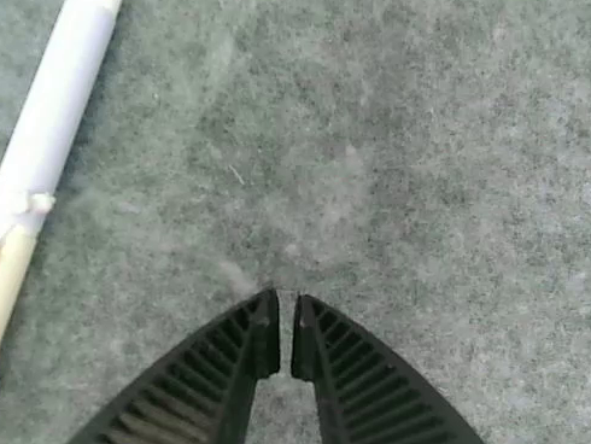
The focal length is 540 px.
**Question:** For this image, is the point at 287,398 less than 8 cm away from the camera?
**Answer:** No.

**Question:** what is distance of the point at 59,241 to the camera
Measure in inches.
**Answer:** 5.3 in.

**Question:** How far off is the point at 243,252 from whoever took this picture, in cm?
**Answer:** 14.4 cm.

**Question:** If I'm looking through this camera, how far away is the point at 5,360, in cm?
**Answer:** 12.9 cm.

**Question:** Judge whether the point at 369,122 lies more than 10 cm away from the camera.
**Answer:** Yes.

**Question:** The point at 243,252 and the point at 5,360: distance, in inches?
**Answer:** 2.3 in.

